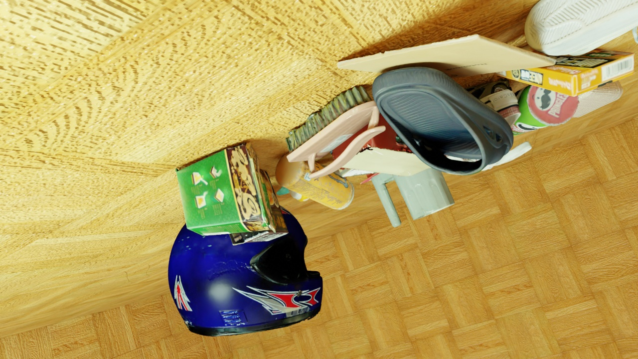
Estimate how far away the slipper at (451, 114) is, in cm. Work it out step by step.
Opposite edges: (378, 76), (494, 163)
True size across the line of sight ≈ 17.7 cm
Size in the image = sqrt((494 - 378)^2 + (163 - 76)^2) = 145 px
Focal length ≈ 460 px
Distance from the camera = focal length * true size / size in the image = 460 * 17.7 / 145 = 56.2 cm
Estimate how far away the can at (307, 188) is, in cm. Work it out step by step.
Opposite edges: (275, 170), (352, 200)
True size across the line of sight ≈ 13.6 cm
Size in the image = sqrt((352 - 275)^2 + (200 - 170)^2) = 83 px
Distance from the camera = focal length * true size / size in the image = 460 * 13.6 / 83 = 75.4 cm
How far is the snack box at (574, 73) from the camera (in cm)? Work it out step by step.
Opposite edges: (508, 78), (634, 54)
True size across the line of sight ≈ 15.4 cm
Size in the image = sqrt((634 - 508)^2 + (78 - 54)^2) = 128 px
Distance from the camera = focal length * true size / size in the image = 460 * 15.4 / 128 = 55.3 cm
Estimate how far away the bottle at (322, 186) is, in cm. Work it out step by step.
Opposite edges: (280, 175), (354, 194)
True size across the line of sight ≈ 14.0 cm
Size in the image = sqrt((354 - 280)^2 + (194 - 175)^2) = 76 px
Distance from the camera = focal length * true size / size in the image = 460 * 14.0 / 76 = 84.7 cm
